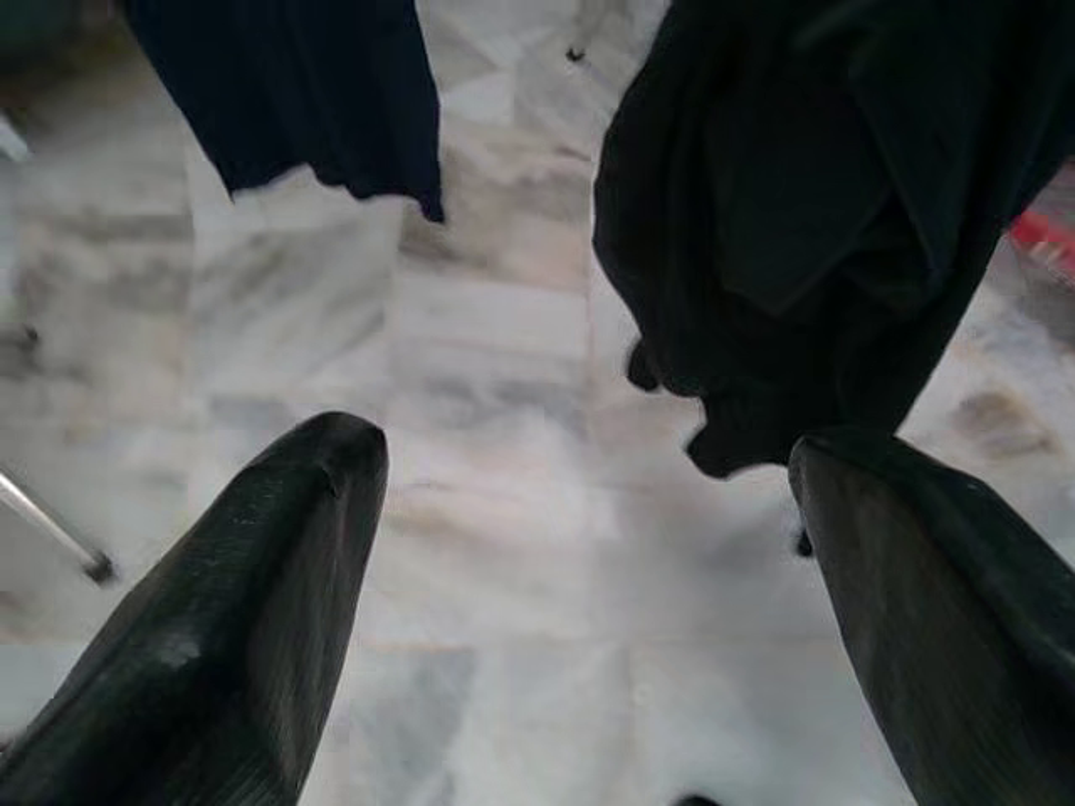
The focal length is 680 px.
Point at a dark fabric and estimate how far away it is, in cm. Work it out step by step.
Position in the image: (726, 239)
Edges: (595, 238), (996, 238)
Size in the image = 996 - 595 = 401 px
Actual size ≈ 18.1 cm
Distance = focal length × actual size / size in the image = 680 × 18.1 / 401 = 30.7 cm
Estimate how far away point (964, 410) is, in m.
0.915
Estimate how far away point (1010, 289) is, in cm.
99.6
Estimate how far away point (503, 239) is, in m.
1.054
